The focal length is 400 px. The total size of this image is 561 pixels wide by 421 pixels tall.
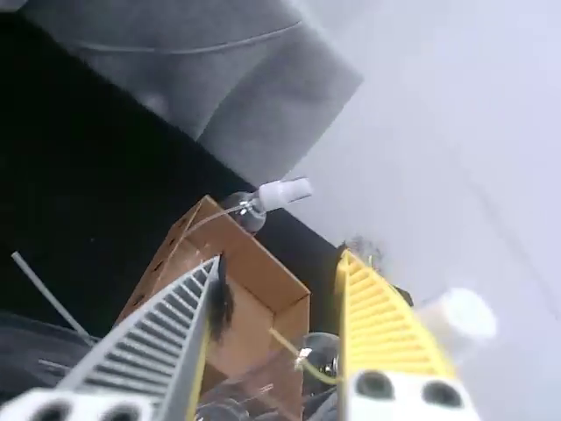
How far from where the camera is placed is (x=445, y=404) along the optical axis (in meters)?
0.07

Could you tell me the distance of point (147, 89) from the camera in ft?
1.48

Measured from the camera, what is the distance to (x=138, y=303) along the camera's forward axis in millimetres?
278

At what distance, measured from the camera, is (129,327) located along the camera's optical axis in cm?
9.1

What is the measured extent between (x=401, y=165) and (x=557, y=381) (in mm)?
485

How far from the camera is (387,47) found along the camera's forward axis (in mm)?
938

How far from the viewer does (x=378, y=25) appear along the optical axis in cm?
96.8

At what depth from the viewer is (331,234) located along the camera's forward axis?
924 millimetres

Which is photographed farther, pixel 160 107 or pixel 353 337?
pixel 160 107

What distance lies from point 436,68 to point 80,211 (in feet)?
2.65

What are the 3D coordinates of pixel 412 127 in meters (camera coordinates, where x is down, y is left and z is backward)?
(-0.169, -0.303, -0.867)

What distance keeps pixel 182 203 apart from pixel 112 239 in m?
0.10

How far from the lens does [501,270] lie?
751mm

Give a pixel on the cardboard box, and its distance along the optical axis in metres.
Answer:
[254,281], 0.410 metres

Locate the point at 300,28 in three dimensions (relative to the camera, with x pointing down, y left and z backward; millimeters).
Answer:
(-177, -28, -401)

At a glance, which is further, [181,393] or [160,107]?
[160,107]

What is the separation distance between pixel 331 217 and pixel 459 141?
0.31 m

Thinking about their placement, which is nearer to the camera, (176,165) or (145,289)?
(145,289)
